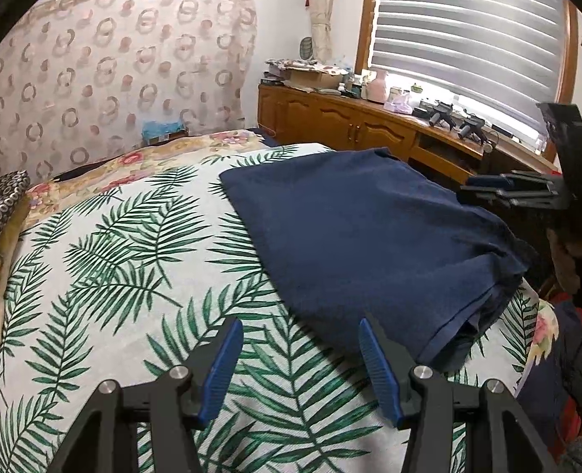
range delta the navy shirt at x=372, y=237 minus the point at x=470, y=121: -77 cm
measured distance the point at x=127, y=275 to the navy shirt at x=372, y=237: 24 cm
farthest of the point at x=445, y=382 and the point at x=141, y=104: The point at x=141, y=104
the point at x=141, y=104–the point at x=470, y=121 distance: 215 cm
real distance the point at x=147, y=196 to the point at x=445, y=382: 37 cm
